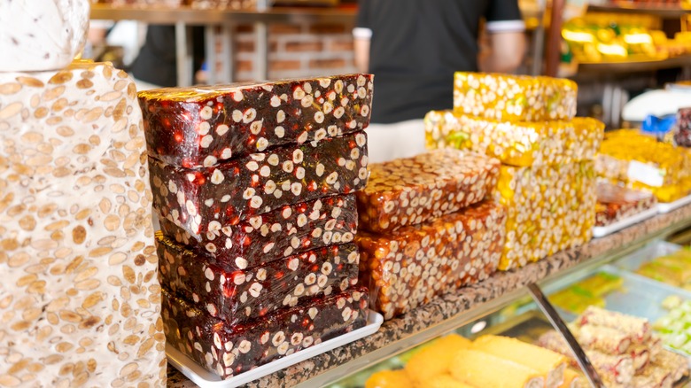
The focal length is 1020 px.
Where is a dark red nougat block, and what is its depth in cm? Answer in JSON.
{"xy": [251, 117], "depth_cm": 119.0}
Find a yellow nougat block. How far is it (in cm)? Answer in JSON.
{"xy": [516, 137], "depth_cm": 153.1}
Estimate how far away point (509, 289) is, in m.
1.531
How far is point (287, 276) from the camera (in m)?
1.256
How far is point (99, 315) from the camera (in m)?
1.143
